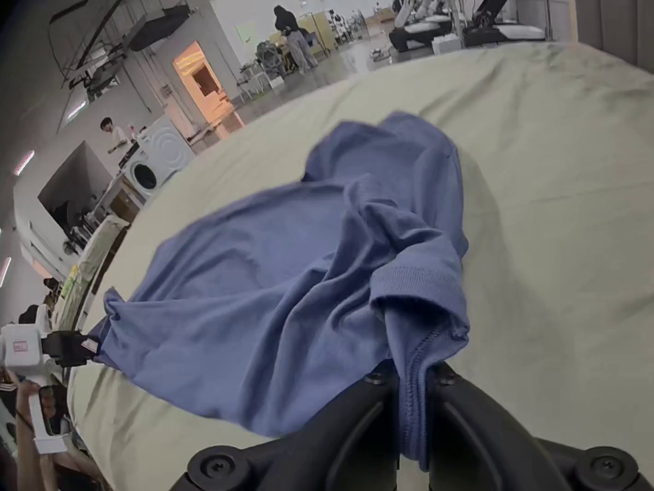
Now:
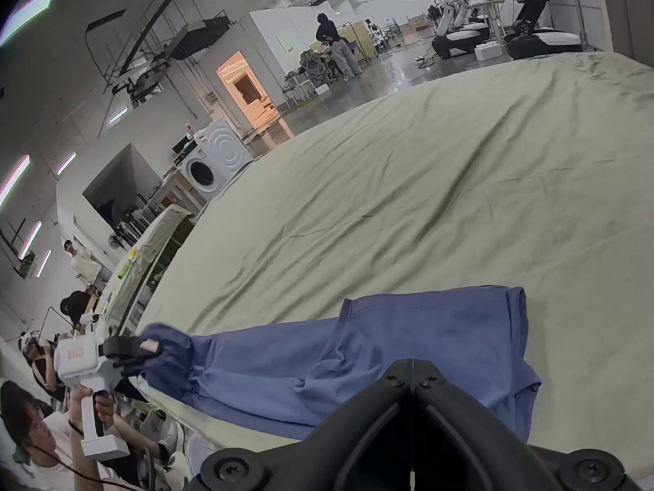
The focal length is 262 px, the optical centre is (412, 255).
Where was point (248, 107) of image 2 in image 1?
[205, 100]
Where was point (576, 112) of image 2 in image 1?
[516, 114]
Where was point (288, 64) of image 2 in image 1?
[244, 56]
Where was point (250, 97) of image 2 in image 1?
[207, 89]
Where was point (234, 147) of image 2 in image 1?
[178, 147]
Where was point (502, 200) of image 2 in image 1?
hidden
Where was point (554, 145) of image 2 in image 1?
[469, 169]
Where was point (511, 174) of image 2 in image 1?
hidden
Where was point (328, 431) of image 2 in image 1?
on the gripper
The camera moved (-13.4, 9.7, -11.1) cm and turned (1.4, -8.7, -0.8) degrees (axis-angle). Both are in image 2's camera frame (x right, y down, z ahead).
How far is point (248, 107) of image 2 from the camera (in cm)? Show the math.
In image 1: (205, 100)
Lens distortion: too large to triangulate
Estimated depth ≈ 586.7 cm
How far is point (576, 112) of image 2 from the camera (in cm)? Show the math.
In image 1: (516, 114)
Lens distortion: too large to triangulate
Estimated depth ≈ 41.5 cm
